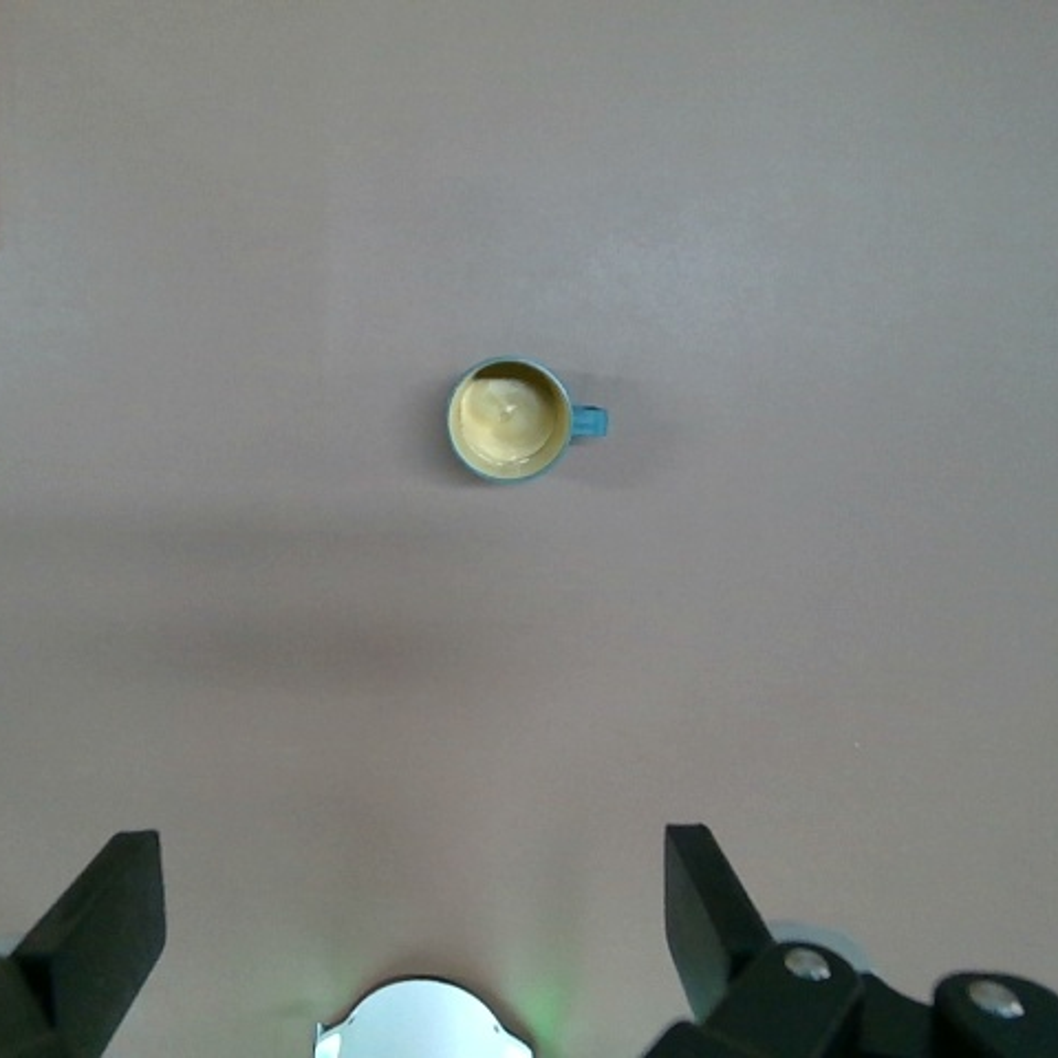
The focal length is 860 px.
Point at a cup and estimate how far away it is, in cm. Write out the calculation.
Location: (512, 417)
Endpoints: (455, 451), (563, 387)
Span in pixels = √((563 − 455)² + (451 − 387)²) = 126 px
Actual span ≈ 9.1 cm
Depth = focal length × actual span ÷ span in pixels = 860 × 9.1 ÷ 126 = 62.1 cm
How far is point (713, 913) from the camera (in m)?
0.119
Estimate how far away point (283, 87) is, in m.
0.606
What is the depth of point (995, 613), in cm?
64.8
